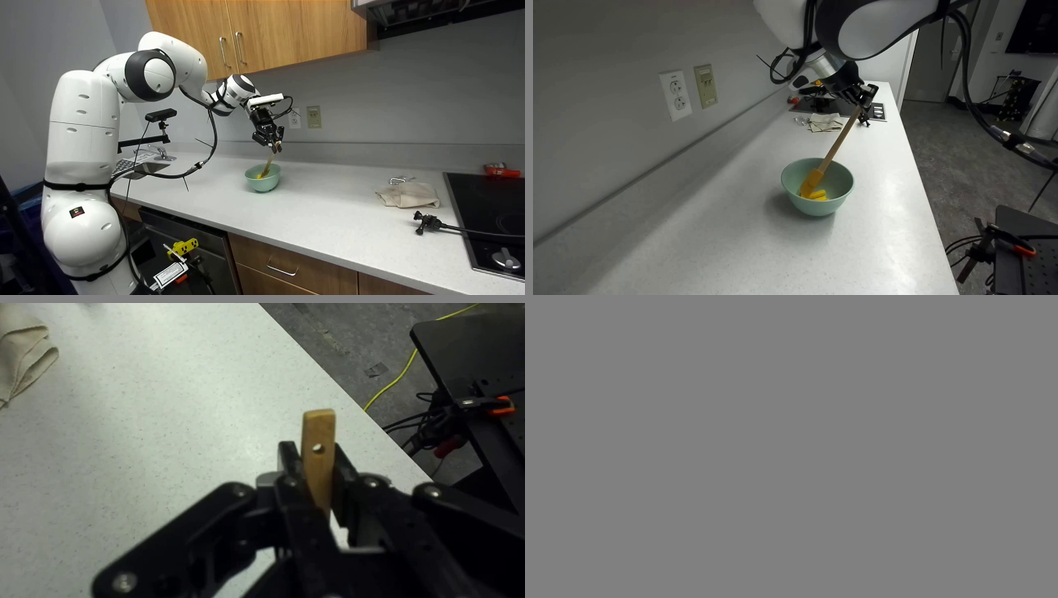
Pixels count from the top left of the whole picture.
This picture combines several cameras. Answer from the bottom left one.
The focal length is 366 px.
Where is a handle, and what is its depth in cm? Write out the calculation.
Pixel: (319, 465)
Edges: (302, 463), (333, 464)
Size in pixels = √((333 - 302)² + (464 - 463)²) = 31 px
True size ≈ 1.3 cm
Distance = focal length · true size / size in pixels = 366 · 1.3 / 31 = 15.3 cm
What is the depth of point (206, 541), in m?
0.10
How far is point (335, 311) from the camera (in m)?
1.75
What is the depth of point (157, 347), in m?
0.47
